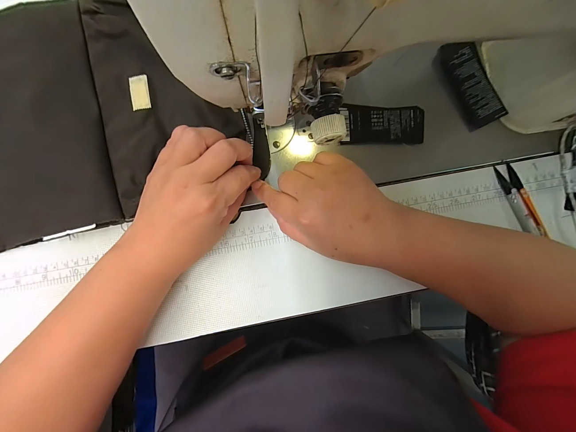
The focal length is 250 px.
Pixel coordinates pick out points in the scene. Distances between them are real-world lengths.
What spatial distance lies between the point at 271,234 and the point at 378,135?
0.517ft

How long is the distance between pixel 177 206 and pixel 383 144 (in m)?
0.22

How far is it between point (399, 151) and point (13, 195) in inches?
15.70

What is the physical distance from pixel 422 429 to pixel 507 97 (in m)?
0.33

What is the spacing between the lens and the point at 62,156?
24.7cm

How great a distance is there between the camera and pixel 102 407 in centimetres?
22.1

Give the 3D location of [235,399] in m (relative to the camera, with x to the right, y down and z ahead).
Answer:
(-0.047, 0.166, 0.228)

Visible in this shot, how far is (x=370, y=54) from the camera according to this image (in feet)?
0.41

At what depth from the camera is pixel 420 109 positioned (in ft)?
0.91

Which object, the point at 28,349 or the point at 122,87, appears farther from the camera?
the point at 122,87

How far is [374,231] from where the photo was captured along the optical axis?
0.21m

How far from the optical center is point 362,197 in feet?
0.70

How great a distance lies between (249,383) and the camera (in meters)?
0.24

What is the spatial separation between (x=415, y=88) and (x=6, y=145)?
43.2 centimetres

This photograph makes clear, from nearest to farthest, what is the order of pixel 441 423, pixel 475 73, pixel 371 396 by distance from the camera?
pixel 441 423
pixel 371 396
pixel 475 73

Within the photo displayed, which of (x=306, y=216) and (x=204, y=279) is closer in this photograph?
(x=306, y=216)

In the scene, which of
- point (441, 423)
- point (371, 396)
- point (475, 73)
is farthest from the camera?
point (475, 73)

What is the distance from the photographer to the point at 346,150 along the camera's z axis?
274mm

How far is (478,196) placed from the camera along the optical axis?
0.909ft

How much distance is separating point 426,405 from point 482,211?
0.664ft

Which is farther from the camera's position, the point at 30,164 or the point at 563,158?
the point at 563,158

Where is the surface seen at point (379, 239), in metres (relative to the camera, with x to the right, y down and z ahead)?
(0.077, 0.020, 0.212)

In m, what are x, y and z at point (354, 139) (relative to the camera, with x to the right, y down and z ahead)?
(0.072, -0.083, 0.270)
